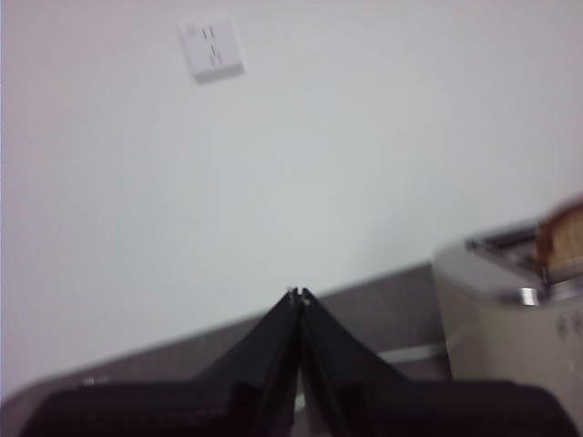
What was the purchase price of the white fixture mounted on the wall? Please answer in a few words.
Cannot be determined from the photo.

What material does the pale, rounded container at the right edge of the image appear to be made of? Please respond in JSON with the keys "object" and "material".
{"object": "pale rounded container", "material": "plastic or painted metal"}

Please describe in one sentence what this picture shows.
The blurry picture shows a dark gripper at the bottom in front of a white wall bearing a square white fixture, with a dark surface below and a pale rounded container holding something brownish at the right.

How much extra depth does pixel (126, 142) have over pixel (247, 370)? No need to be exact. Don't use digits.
sixty-four centimetres

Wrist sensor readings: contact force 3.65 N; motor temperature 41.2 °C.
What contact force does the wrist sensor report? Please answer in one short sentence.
The reported contact force is 3.65 N.

